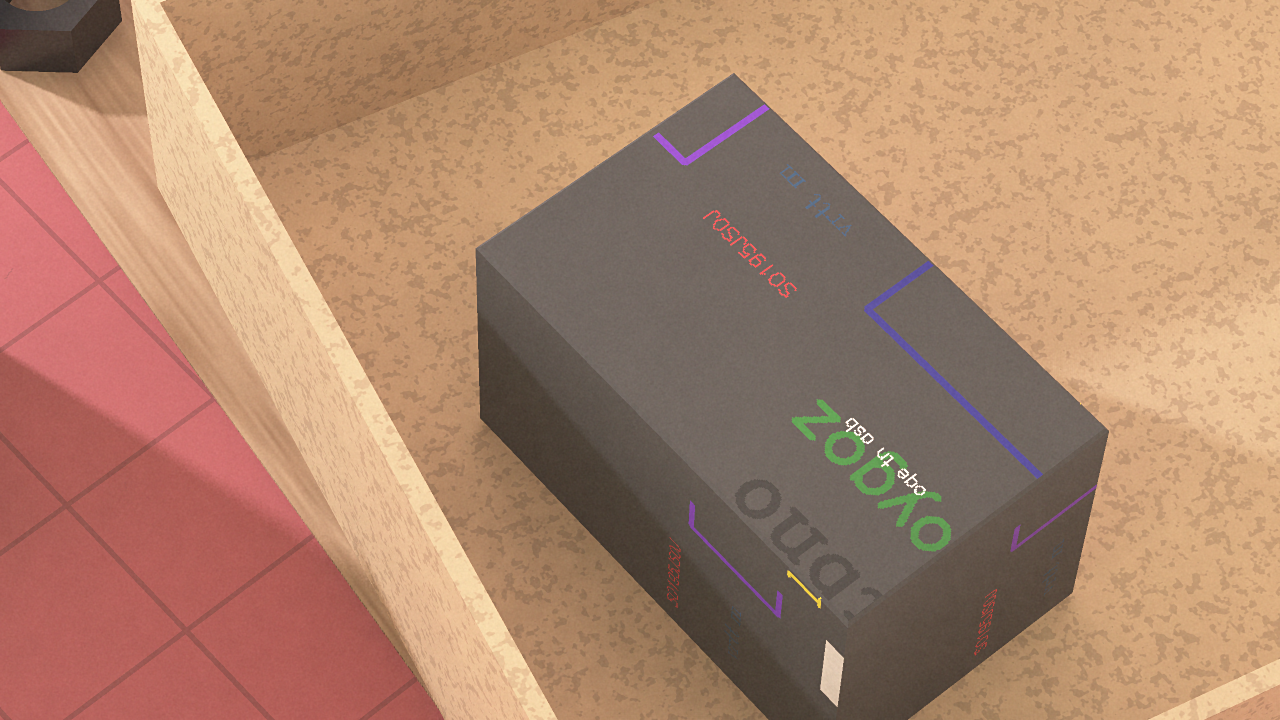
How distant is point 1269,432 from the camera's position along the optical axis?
0.923 meters

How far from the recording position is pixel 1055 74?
97.6cm

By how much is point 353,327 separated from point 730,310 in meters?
0.117

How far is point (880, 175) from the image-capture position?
0.959 m

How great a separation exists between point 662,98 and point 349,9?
0.280 feet

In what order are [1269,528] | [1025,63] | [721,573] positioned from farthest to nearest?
1. [1025,63]
2. [1269,528]
3. [721,573]

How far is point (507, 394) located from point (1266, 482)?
0.570 ft

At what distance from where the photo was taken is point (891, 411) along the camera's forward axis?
2.757 feet

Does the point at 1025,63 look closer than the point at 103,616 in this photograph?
No

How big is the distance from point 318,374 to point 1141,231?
0.210m

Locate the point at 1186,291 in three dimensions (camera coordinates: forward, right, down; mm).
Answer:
(943, 128, -16)

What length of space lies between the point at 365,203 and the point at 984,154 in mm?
148

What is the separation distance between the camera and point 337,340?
2.775 feet

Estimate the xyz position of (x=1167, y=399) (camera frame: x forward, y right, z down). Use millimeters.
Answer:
(927, 121, 9)

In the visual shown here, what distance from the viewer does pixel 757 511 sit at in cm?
82.7

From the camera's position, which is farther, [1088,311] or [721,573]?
[1088,311]

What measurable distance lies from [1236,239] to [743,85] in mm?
139

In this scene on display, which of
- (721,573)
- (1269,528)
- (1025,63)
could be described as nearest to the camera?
(721,573)

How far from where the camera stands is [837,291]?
0.856 m

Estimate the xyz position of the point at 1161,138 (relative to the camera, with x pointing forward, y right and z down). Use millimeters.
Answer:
(966, 125, -53)

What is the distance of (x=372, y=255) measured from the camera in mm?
944

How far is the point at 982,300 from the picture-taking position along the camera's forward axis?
94.0 cm
